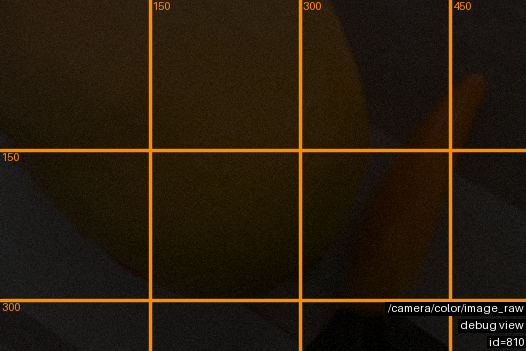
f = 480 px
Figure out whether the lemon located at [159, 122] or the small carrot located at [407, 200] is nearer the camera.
the lemon

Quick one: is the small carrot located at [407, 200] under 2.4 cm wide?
yes

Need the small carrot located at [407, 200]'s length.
~4.8 cm

